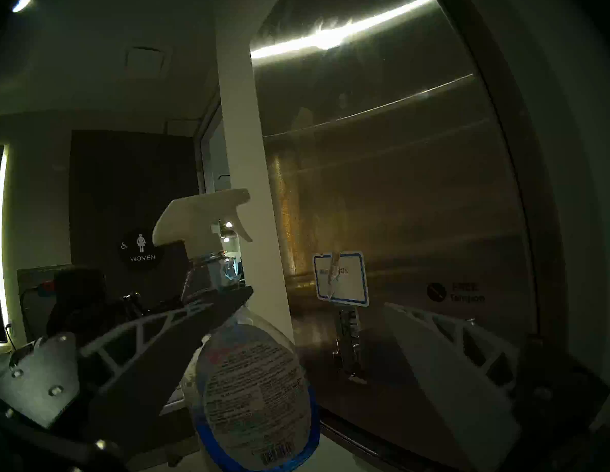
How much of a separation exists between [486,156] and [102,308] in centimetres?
30.3

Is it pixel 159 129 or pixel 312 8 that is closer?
pixel 312 8

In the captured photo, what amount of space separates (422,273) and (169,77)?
6.900 feet

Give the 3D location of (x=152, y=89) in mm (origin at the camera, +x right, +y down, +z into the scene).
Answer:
(-1131, -1092, 1641)

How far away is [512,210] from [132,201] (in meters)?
1.995

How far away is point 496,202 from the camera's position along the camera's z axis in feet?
0.503

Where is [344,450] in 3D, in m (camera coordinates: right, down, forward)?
(0.070, 0.373, 0.377)

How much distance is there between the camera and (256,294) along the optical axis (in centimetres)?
59.6

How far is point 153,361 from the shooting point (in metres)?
0.068

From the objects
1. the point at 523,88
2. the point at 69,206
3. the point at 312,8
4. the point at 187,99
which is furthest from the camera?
the point at 187,99

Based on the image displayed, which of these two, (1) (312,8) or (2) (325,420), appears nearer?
(1) (312,8)

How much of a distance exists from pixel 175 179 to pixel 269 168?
1751 mm

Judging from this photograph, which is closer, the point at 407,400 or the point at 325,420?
the point at 407,400

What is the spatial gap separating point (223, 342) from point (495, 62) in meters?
0.321

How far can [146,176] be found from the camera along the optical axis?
169.0cm

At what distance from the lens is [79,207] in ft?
4.588

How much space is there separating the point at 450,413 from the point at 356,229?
0.204 m

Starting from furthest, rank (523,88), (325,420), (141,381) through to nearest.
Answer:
(325,420), (523,88), (141,381)

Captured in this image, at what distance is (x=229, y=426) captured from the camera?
0.585 feet

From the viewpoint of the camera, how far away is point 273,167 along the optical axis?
379 mm

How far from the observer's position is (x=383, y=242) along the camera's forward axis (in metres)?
0.231

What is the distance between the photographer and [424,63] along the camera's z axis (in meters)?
0.181

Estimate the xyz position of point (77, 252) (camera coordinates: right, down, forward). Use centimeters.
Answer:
(-145.6, 10.5, 136.2)
